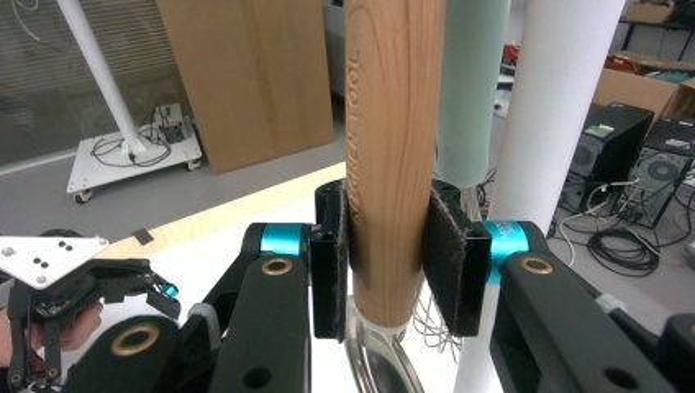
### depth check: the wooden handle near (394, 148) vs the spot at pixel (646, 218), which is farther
The spot at pixel (646, 218).

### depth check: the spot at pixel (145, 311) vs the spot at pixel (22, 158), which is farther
The spot at pixel (22, 158).

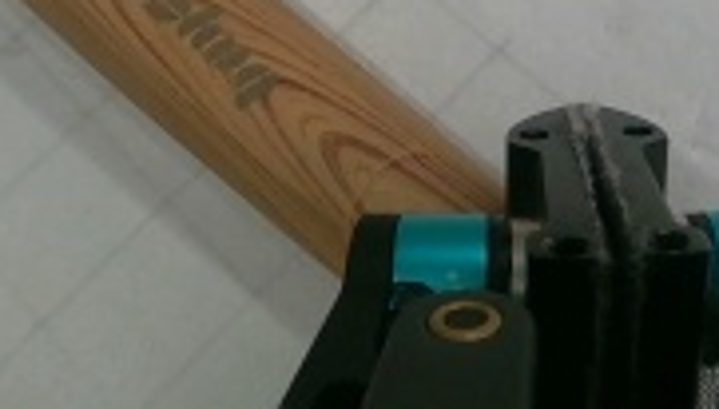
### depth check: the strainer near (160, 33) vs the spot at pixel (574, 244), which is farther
The strainer near (160, 33).

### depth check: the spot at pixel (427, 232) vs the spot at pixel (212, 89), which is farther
The spot at pixel (212, 89).

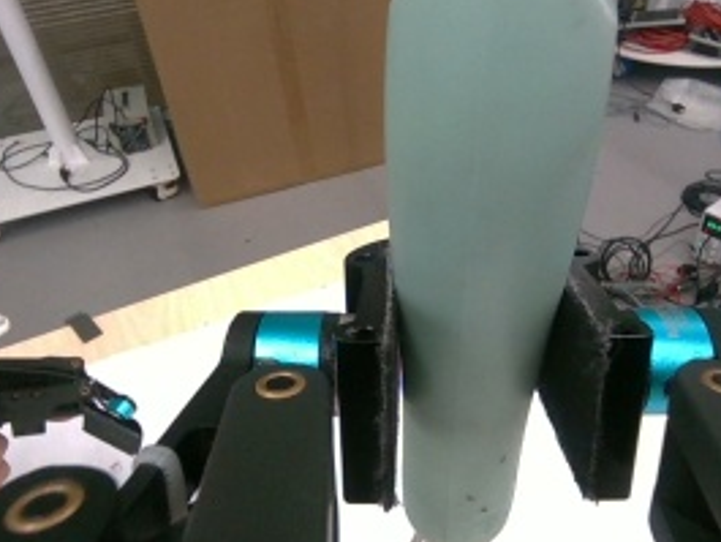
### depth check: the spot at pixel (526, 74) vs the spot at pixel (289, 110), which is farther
The spot at pixel (289, 110).

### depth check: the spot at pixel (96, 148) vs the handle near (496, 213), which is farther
The spot at pixel (96, 148).

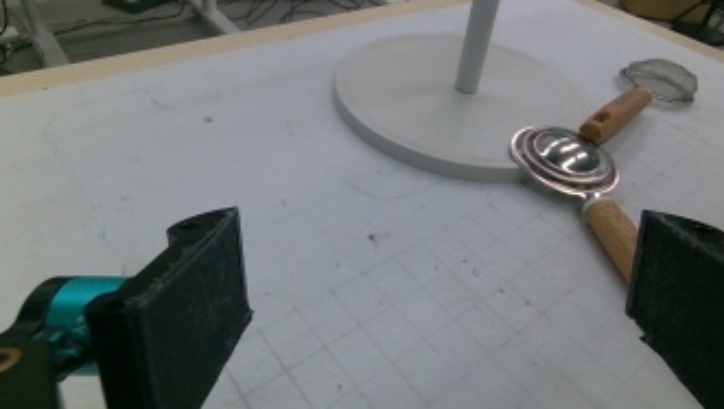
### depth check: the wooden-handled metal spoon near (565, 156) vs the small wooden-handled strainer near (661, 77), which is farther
The small wooden-handled strainer.

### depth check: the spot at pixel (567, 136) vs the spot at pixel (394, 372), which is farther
The spot at pixel (567, 136).

